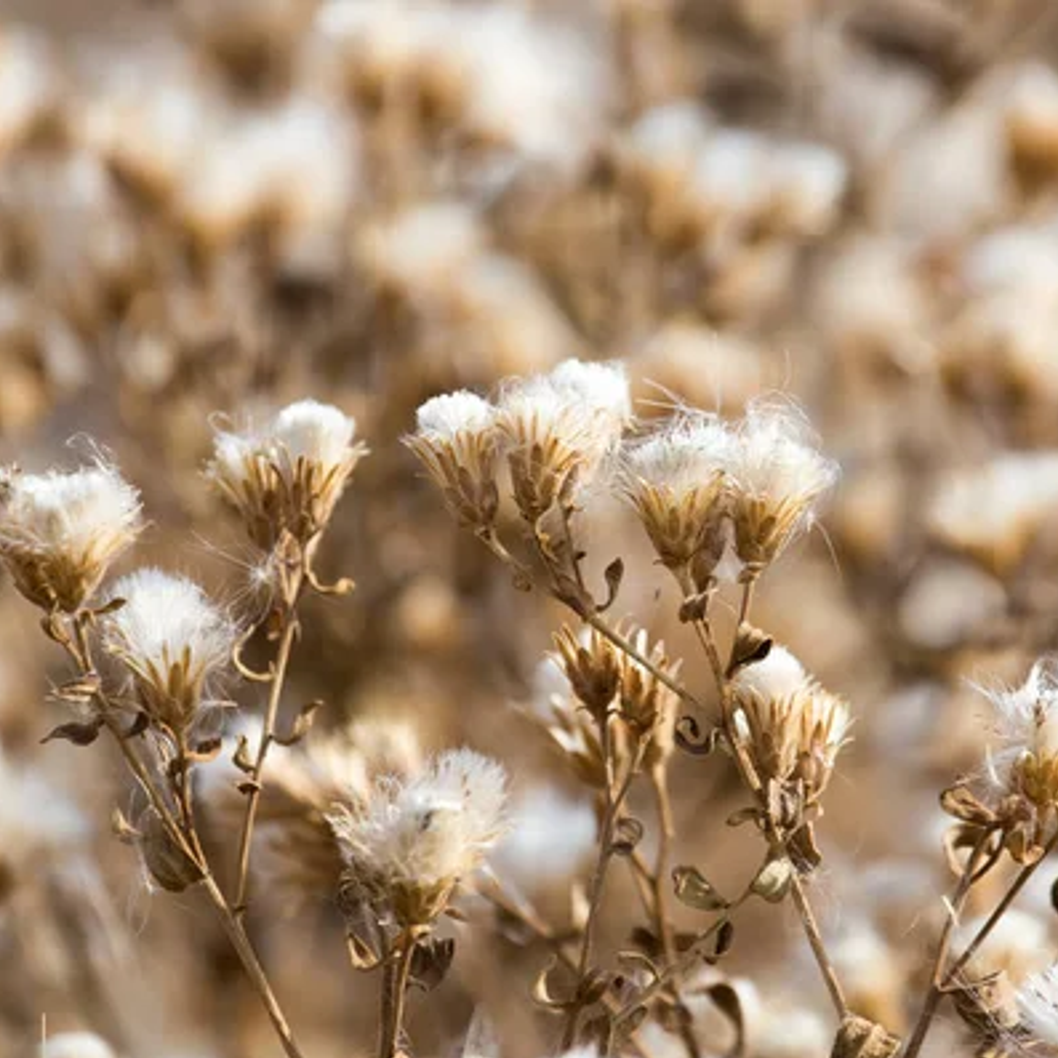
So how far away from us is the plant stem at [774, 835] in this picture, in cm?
Somewhere near 21.8 centimeters.
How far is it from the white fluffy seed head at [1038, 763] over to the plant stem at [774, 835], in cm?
I get 2.0 centimeters.
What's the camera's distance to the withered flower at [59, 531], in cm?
22.4 centimeters or so.
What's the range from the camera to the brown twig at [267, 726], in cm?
Its depth is about 22.7 centimeters.
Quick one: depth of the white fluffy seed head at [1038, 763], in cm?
About 21.9 centimeters.
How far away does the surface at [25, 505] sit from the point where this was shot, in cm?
22.4 centimeters from the camera.
